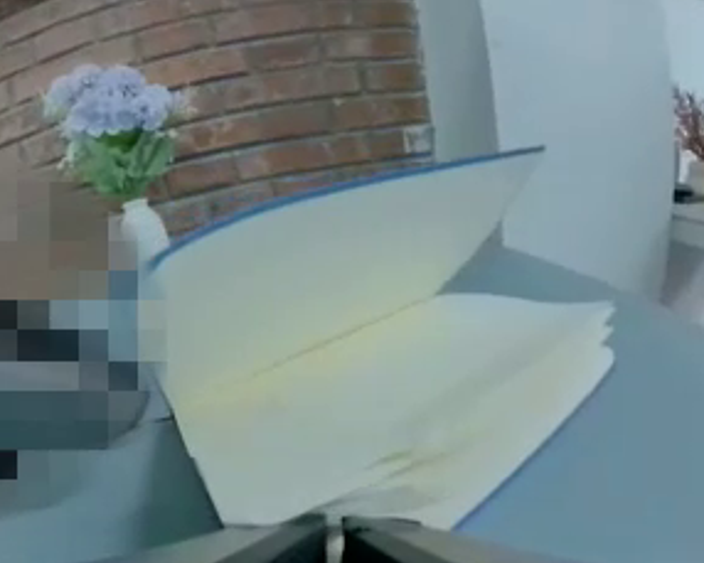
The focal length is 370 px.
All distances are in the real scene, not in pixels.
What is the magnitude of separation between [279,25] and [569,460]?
2.269 feet

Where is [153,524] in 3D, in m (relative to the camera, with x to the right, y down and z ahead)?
(-0.084, 0.101, 0.123)

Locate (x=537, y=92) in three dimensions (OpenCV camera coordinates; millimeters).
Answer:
(266, -279, 491)

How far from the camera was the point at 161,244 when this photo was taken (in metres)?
0.482

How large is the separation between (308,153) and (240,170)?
120 mm

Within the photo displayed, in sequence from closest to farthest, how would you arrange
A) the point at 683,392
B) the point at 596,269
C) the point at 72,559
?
the point at 72,559, the point at 683,392, the point at 596,269

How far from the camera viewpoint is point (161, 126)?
39.9 cm

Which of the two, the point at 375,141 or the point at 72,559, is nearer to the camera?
the point at 72,559

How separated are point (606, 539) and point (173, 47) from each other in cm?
74.3

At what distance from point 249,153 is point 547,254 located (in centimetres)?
51.0

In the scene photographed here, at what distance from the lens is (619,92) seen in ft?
1.694

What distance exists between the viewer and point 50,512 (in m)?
0.126

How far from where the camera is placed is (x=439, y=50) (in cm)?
57.7

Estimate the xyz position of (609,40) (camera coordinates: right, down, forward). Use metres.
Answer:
(0.409, -0.399, 0.491)

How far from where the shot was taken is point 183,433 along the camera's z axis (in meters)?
0.173

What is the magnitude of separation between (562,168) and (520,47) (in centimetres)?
18.6

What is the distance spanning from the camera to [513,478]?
134 millimetres

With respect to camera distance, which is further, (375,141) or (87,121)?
(375,141)

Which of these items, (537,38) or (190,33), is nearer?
(537,38)

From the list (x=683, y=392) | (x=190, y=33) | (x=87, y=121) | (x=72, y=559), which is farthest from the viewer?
(x=190, y=33)

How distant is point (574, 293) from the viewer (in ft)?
0.935

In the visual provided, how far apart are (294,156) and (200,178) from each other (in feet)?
0.528

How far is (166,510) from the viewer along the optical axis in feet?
0.429
